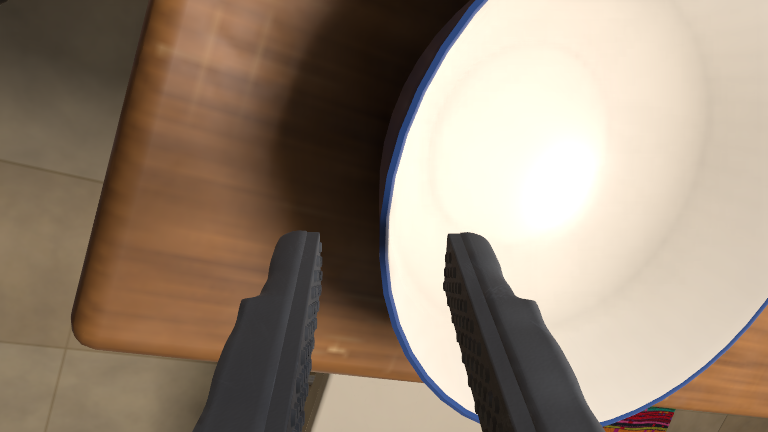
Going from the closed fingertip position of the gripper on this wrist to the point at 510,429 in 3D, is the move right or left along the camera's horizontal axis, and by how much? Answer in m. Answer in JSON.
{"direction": "right", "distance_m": 0.020}

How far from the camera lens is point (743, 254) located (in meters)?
0.274

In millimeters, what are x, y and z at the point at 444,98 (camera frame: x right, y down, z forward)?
(25, -49, 256)

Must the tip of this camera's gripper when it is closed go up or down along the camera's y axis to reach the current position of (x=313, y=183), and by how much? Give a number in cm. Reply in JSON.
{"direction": "up", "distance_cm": 2.6}

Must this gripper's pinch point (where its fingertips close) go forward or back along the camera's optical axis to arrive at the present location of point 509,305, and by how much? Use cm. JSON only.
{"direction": "back", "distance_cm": 4.1}

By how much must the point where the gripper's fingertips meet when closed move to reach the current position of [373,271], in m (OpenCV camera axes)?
(-0.005, 0.014, 0.114)

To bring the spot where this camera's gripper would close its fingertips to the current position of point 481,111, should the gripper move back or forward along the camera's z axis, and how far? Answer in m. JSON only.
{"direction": "forward", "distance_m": 0.100}

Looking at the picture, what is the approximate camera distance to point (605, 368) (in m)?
0.273

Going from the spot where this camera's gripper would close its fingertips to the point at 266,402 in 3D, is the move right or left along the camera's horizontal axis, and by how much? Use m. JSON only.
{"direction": "left", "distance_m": 0.018}

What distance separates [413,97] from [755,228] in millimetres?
191

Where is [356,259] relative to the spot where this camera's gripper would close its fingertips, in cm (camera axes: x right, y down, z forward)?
(-1.2, 0.8, 10.8)

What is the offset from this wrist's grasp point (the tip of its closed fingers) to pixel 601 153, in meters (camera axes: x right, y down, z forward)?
(0.108, -0.043, 0.133)

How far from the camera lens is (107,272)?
23.8 cm

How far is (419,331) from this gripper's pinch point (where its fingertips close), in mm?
66

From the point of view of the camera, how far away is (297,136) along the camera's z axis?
0.806 ft

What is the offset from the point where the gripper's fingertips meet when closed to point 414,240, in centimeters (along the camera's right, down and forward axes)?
(1.3, -0.2, 8.7)

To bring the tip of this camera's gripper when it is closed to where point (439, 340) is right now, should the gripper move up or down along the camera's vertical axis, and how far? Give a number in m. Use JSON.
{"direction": "down", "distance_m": 0.037}

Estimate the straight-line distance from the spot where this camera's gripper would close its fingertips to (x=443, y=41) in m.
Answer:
0.064

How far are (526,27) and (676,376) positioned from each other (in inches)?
6.46

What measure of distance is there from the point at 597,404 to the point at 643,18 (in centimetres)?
16.4
